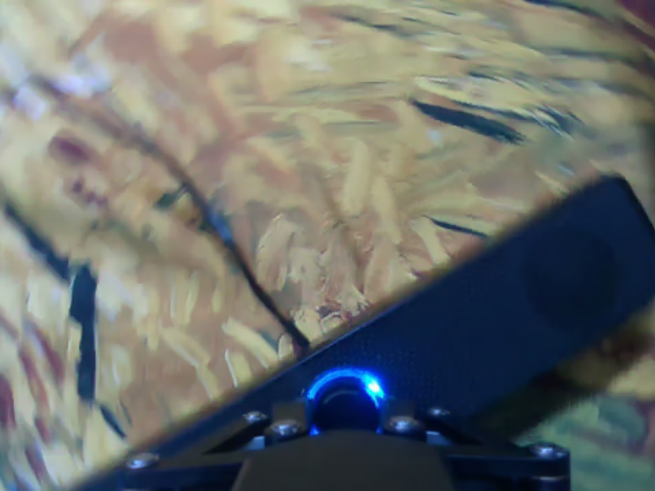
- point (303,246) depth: 12.4 inches
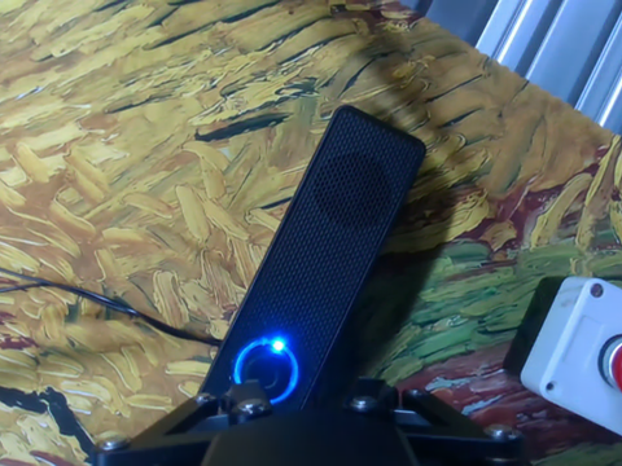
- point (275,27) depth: 15.4 inches
